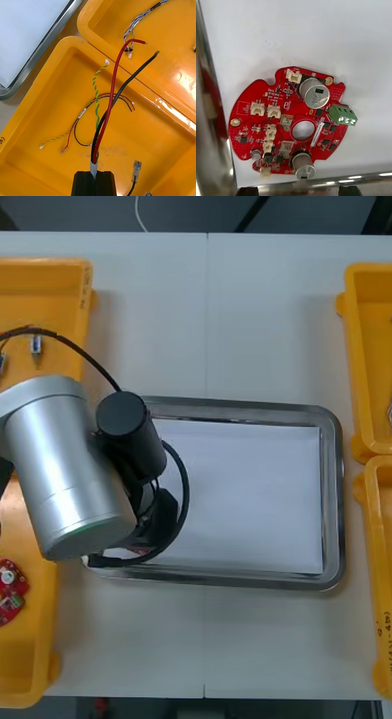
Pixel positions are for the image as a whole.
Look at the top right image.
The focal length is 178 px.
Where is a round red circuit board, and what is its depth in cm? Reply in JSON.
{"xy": [277, 122], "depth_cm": 12.7}
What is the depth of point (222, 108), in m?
0.129
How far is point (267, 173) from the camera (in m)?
0.142
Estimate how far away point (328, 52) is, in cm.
12.0
